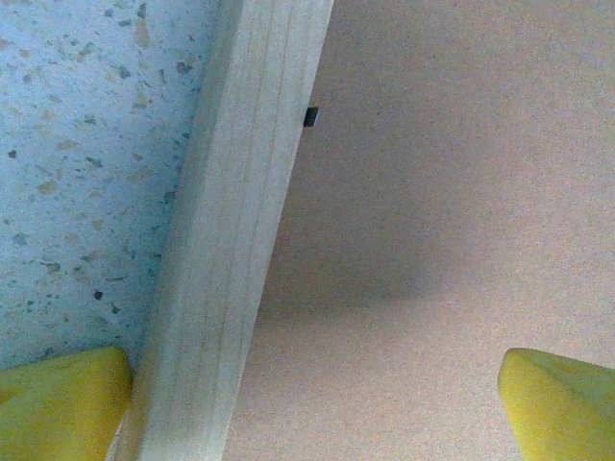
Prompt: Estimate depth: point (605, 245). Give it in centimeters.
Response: 19.0 centimeters

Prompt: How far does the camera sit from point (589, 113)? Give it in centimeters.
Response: 16.5 centimeters

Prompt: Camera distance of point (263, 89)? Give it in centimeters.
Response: 7.7 centimeters

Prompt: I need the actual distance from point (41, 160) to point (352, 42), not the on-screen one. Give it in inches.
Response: 3.3 inches

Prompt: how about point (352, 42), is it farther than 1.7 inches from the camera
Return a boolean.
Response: true

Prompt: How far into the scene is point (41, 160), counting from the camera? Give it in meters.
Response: 0.079 meters

